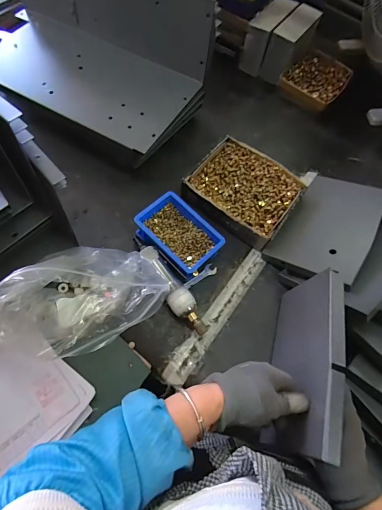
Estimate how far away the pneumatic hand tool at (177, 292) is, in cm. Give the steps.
Edge pixels: (143, 248), (203, 334)
True size across the line of sight ≈ 18.6 cm
Size in the image = √((203 − 143)² + (334 − 248)²) = 105 px
Focal length ≈ 330 px
Distance = focal length × true size ÷ size in the image = 330 × 18.6 ÷ 105 = 58.5 cm
